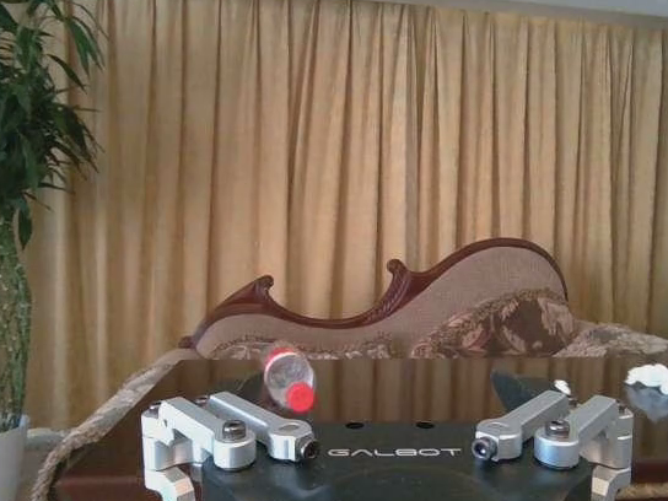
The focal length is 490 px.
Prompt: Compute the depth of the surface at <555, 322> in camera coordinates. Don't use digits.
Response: One hundred eighty-five centimetres.

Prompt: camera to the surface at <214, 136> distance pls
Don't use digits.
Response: Two hundred fifty-three centimetres.

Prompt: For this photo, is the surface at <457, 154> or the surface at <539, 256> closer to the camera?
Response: The surface at <539, 256>.

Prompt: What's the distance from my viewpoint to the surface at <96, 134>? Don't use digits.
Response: Two hundred forty-five centimetres.

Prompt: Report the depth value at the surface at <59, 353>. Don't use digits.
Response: Two hundred forty-one centimetres.

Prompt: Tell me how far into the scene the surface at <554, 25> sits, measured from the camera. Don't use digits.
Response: Two hundred seventy-five centimetres.

